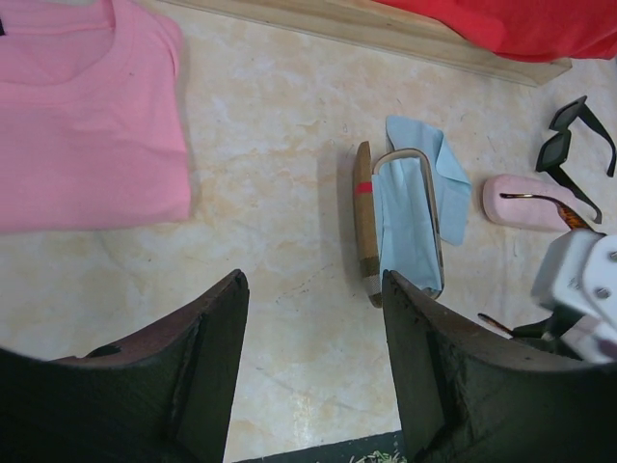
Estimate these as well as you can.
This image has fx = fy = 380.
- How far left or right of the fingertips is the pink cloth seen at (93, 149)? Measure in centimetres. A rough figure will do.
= left: 17
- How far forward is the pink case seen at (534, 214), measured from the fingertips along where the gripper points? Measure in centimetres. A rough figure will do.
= 23
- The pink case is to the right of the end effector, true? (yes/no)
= yes
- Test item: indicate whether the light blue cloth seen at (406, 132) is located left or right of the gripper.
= right
